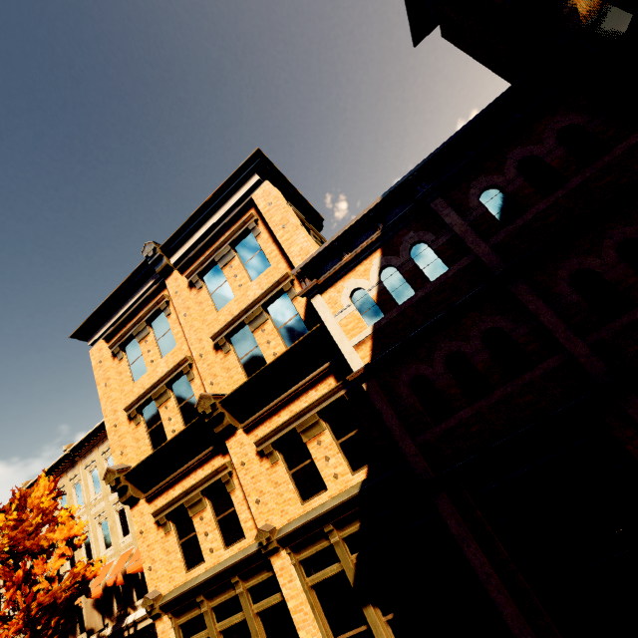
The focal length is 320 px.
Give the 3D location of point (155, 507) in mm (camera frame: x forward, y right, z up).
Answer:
(11359, -5839, -6727)

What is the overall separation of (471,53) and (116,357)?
17.0 metres

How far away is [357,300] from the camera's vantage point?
8852 millimetres

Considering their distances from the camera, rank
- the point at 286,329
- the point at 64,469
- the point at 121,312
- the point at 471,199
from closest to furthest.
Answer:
the point at 471,199 < the point at 286,329 < the point at 121,312 < the point at 64,469

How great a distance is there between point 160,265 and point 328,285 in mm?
7759

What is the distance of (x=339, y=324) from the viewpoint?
878cm

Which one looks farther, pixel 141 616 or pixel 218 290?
pixel 141 616

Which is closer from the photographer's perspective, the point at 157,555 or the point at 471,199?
the point at 471,199

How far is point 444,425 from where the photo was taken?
7.11m

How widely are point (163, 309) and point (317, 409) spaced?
785 centimetres

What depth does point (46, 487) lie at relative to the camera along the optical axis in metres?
13.0

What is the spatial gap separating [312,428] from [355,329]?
3.17m

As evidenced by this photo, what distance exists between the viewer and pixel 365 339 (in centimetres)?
838

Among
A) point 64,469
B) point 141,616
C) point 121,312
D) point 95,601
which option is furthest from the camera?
point 64,469

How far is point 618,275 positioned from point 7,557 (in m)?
18.9

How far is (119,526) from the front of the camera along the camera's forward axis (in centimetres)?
1755

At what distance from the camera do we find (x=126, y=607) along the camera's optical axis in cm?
1606

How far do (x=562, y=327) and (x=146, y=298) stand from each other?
46.3 feet

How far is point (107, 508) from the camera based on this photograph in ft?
59.0

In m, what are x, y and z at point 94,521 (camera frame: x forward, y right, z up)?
(18.47, -13.01, -11.74)

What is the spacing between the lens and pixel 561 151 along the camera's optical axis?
7.16m

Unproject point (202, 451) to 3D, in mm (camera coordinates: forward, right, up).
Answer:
(10953, -3988, -4535)
